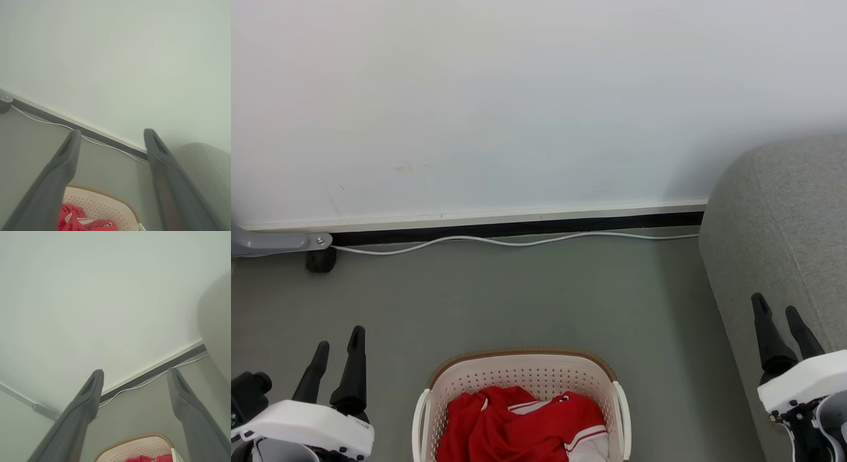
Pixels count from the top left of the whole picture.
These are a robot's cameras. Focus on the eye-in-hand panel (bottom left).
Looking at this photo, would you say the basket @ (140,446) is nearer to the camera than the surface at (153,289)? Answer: Yes.
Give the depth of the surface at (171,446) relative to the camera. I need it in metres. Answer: Roughly 0.364 m.
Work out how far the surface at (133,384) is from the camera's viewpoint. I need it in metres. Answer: Roughly 0.851 m.
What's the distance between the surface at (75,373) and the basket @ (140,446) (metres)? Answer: Roughly 0.501 m.
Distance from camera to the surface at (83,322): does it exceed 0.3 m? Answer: Yes.
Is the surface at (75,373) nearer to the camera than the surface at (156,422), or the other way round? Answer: The surface at (156,422).
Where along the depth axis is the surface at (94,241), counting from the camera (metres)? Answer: Roughly 0.517 m.
